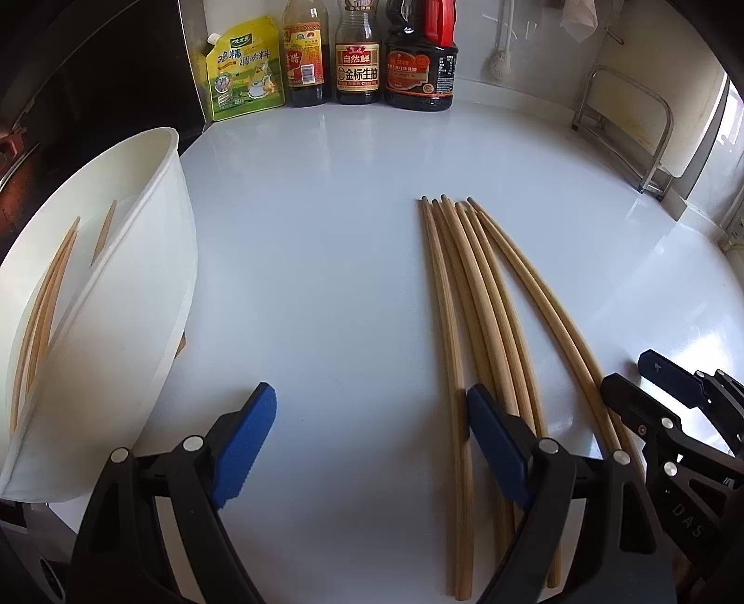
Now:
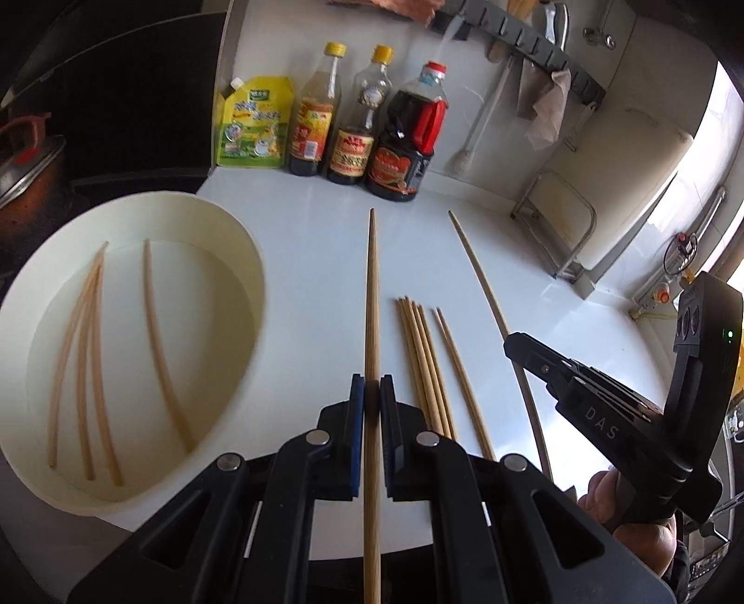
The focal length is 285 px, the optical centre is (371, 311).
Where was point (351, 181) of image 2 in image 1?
[367, 98]
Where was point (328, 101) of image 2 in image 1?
[313, 19]
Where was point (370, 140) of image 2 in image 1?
[374, 46]
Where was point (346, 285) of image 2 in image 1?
[353, 194]
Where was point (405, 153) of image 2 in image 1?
[420, 49]
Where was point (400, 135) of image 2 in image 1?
[408, 31]
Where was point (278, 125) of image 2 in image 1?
[269, 63]
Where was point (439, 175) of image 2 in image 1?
[476, 83]
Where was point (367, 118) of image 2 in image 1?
[364, 25]
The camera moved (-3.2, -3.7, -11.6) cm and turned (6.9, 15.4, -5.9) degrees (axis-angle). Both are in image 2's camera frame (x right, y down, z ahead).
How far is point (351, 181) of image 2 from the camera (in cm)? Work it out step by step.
In image 1: (367, 98)
Lens distortion: too large to triangulate
Depth ≈ 45.8 cm
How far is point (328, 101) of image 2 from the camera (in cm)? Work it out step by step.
In image 1: (313, 19)
Lens distortion: too large to triangulate
Depth ≈ 35.2 cm
